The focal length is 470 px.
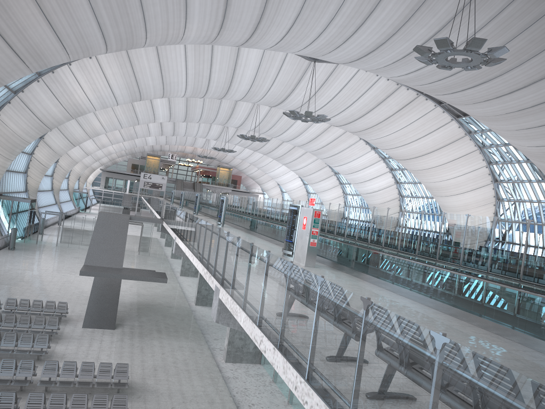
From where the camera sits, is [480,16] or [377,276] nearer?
[377,276]

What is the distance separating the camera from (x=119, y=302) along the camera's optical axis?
26.9m

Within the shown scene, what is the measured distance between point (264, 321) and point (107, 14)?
817 inches

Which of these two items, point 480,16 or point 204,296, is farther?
point 204,296

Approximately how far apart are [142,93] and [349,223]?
1180 inches

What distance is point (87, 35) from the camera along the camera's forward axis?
23.4 metres

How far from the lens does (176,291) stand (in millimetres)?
32220

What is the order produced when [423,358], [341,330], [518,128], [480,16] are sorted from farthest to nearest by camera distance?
1. [518,128]
2. [480,16]
3. [341,330]
4. [423,358]

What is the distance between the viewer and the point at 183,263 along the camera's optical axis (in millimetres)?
39014

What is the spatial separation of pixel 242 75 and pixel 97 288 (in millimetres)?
23810

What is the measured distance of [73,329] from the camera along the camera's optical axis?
2101 cm

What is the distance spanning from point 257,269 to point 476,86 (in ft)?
93.5

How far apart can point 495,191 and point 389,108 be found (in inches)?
587

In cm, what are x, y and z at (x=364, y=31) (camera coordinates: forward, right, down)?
(2666, 521, -975)

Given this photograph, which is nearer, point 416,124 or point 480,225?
point 480,225

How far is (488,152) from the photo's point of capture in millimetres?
46038

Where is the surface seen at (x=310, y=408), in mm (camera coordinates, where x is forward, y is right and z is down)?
(4590, 370, 1980)

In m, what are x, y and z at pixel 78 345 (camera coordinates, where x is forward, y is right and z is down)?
(19.03, -7.82, 5.70)

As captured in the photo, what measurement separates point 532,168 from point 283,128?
30.7 metres

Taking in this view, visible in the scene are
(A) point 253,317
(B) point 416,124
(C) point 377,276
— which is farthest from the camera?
(B) point 416,124

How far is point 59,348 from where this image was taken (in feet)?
60.6

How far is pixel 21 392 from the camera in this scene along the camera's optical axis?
14315 millimetres

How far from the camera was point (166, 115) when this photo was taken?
60022mm
